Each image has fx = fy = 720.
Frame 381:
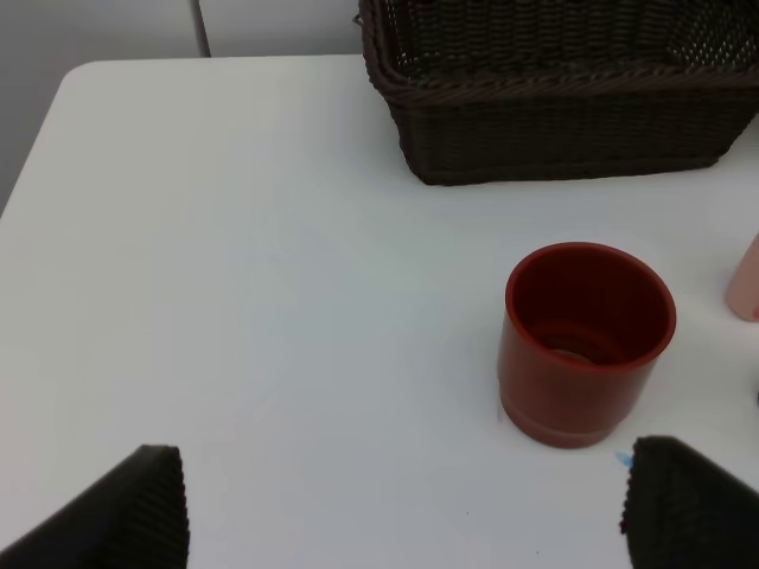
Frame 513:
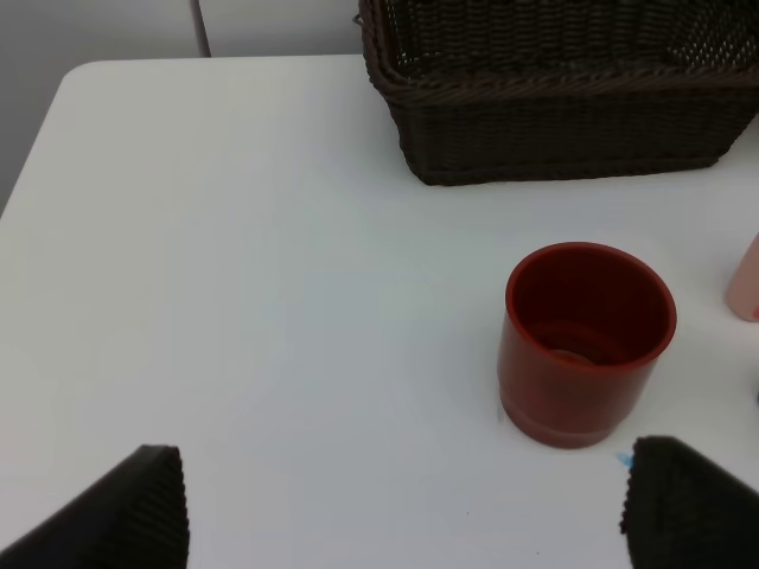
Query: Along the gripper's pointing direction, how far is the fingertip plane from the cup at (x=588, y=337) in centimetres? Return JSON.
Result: {"value_cm": 29.0}
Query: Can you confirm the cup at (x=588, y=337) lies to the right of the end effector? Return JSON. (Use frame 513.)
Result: {"value": true}
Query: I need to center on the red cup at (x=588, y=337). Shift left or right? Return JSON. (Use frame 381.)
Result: {"value": "right"}
